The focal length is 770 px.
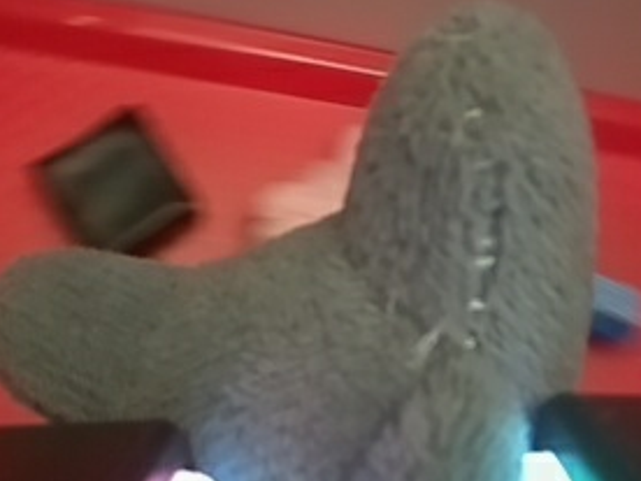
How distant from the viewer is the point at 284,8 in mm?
292

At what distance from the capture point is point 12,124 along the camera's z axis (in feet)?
0.919

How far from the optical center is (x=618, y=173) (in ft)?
1.074

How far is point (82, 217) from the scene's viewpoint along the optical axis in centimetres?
26.2

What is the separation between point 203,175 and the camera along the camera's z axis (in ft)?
0.952

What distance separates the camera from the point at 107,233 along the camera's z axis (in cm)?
26.2

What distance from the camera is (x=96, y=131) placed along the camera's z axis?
271 mm

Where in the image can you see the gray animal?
(372, 321)

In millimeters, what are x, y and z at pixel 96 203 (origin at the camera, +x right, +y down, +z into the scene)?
(-77, -13, 263)

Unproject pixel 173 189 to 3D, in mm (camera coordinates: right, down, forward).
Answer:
(-52, -18, 268)

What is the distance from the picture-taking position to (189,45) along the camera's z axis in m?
0.289
